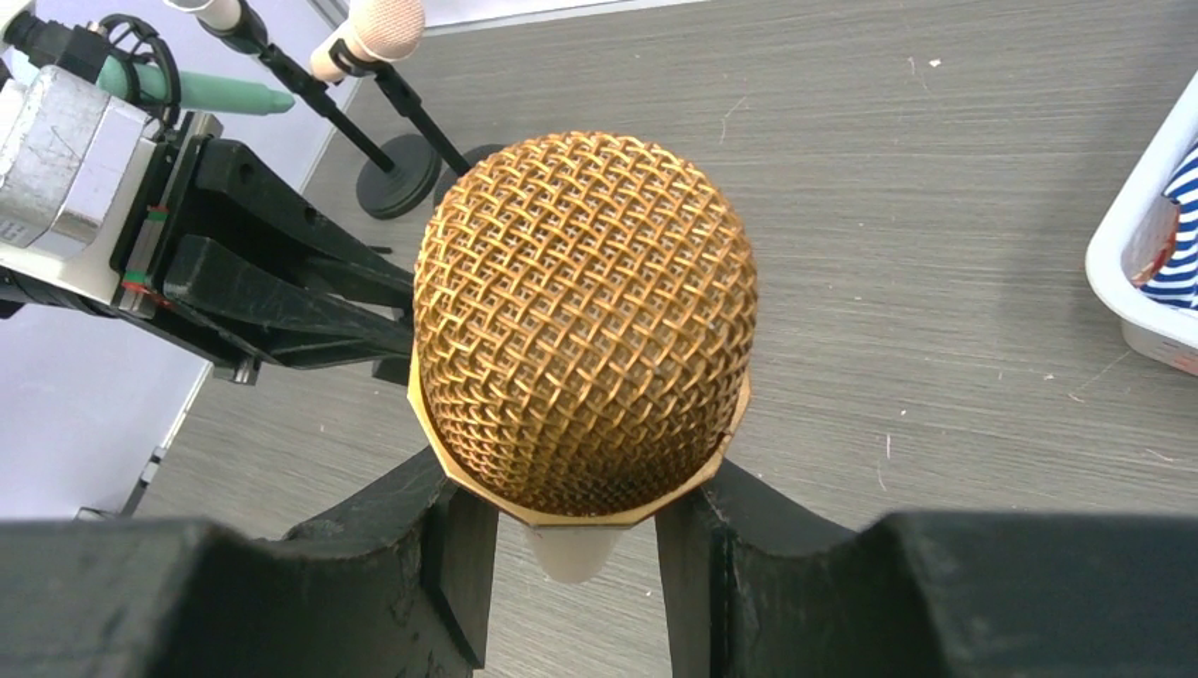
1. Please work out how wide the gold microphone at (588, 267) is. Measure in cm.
approx. 5.4 cm
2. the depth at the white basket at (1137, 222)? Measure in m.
approx. 0.299 m
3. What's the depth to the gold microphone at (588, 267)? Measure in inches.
approx. 3.0 in
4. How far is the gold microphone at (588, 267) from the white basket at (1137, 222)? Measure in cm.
approx. 35.4 cm
